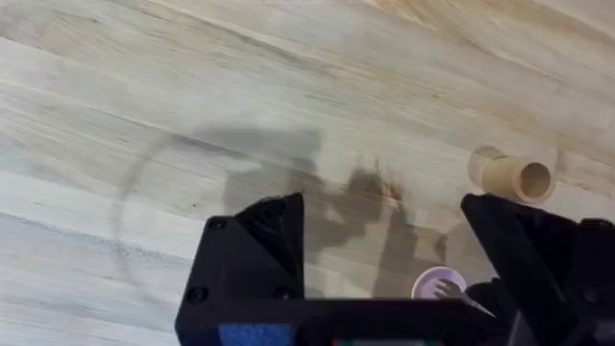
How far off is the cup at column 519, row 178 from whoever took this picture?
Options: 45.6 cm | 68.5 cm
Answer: 45.6 cm
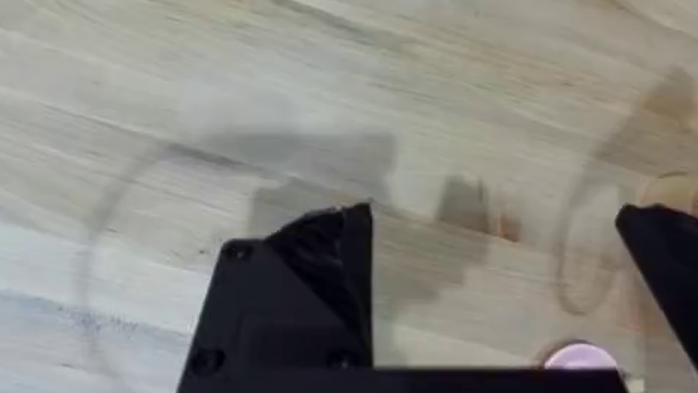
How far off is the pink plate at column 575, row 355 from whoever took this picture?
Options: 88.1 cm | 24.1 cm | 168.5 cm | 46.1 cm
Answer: 46.1 cm
